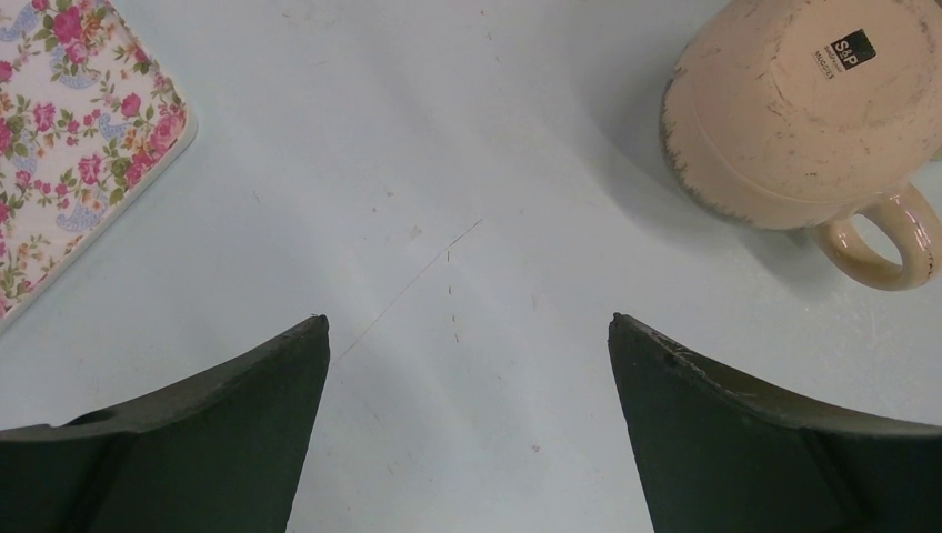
- Suppose a fan blew on the floral tray at (96, 119) from the side that faces the centre of the picture. Which way would it get pushed, right or left?
- Left
- For someone behind the camera facing the same way, is the beige mug at (802, 102) on their left-hand side?
- No
